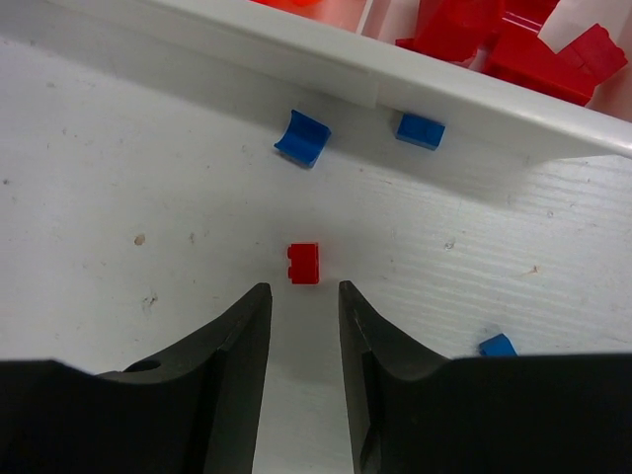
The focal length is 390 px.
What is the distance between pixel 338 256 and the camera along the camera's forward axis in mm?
157

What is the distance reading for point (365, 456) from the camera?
7.1 centimetres

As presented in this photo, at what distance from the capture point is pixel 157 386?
0.046 m

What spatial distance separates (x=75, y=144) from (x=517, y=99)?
173 mm

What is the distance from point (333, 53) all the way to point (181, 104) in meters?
0.094

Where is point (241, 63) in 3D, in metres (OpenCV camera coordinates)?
(-0.030, -0.069, 0.151)

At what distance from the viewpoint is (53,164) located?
0.172 m

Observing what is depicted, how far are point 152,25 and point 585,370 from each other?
15.4 centimetres

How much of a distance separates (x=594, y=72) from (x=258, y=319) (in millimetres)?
129

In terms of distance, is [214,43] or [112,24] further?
[112,24]

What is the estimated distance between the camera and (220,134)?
16.1 centimetres

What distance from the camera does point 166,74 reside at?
6.37 inches

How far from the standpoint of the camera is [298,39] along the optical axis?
3.59 inches

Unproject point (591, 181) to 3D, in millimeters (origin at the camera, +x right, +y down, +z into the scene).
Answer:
(101, -22, 142)

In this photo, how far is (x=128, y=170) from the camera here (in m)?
0.167

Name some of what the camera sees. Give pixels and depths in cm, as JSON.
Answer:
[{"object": "blue brick", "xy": [421, 130], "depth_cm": 14.1}, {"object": "tray wall", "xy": [296, 54], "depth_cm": 9.8}, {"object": "small red brick", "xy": [304, 263], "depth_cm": 15.5}]

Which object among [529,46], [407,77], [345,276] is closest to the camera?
[407,77]
